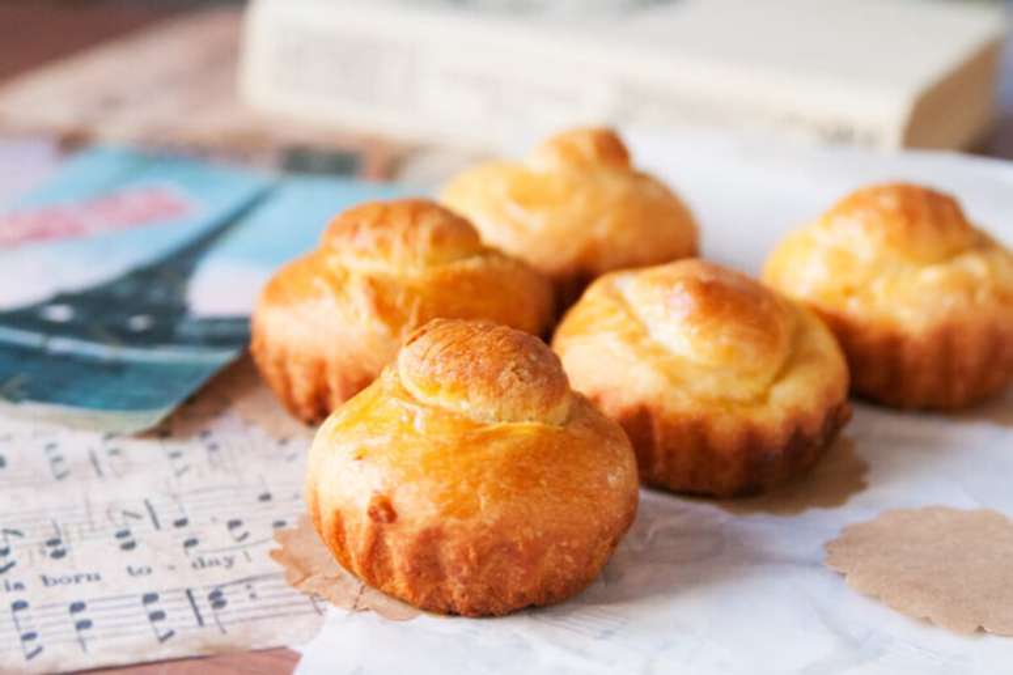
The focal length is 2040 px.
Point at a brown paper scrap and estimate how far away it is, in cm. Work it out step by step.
Pixel: (330, 576)
Edge pixels: (275, 539), (406, 620)
Size in pixels = √((406 - 275)² + (620 - 539)²) = 154 px
Actual size ≈ 3.6 cm
Distance from the camera = focal length × actual size / size in pixels = 2040 × 3.6 / 154 = 47.7 cm
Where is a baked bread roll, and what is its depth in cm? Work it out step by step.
Pixel: (471, 476)
Edge pixels: (309, 461), (636, 489)
Size in pixels = √((636 - 309)² + (489 - 461)²) = 328 px
Actual size ≈ 7.4 cm
Distance from the camera = focal length × actual size / size in pixels = 2040 × 7.4 / 328 = 46.0 cm
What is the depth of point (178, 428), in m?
0.546
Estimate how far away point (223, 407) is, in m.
0.561
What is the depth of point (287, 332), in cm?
54.9
